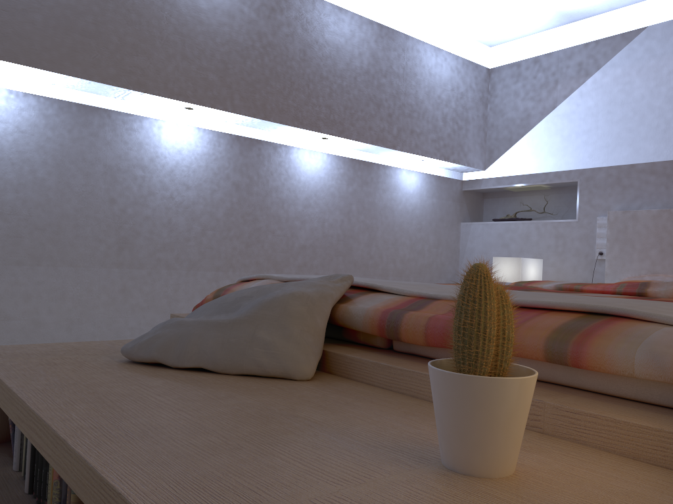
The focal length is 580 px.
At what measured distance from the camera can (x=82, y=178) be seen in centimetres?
296

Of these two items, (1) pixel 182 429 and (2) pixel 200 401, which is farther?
(2) pixel 200 401

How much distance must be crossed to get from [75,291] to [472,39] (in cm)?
346

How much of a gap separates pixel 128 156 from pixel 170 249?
1.80 ft

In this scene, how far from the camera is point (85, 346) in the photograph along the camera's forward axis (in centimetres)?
160

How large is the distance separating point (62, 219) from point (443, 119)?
9.06ft

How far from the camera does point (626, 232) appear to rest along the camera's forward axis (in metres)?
3.74

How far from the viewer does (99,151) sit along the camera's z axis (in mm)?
3007

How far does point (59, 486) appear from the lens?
108 cm

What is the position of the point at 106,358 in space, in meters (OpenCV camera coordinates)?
(-0.57, 0.26, 1.43)

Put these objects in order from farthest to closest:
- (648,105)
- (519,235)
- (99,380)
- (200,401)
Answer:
1. (519,235)
2. (648,105)
3. (99,380)
4. (200,401)

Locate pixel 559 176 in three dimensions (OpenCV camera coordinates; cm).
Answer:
(162, -55, 422)

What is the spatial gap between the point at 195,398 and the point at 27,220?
84.8 inches

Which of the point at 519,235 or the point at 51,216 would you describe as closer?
the point at 51,216

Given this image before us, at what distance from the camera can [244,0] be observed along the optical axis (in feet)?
10.8

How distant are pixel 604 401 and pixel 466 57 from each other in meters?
4.03

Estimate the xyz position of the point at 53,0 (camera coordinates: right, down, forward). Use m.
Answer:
(-1.29, -1.14, 2.65)

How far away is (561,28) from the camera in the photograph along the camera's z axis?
4.27 m

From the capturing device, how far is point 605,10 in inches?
157

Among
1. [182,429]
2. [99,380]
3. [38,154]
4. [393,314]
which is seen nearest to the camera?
[182,429]

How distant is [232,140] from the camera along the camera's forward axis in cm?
350

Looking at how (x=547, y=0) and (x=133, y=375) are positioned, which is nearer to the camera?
(x=133, y=375)

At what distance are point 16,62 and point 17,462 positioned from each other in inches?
75.7
